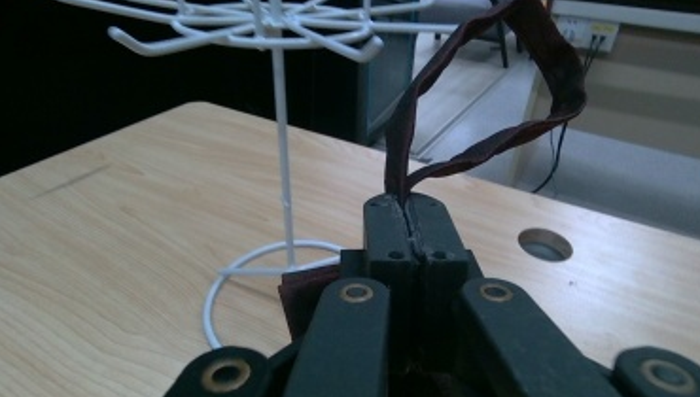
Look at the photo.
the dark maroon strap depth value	266.9 centimetres
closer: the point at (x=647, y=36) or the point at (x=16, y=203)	The point at (x=16, y=203)
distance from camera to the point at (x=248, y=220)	40.5 centimetres
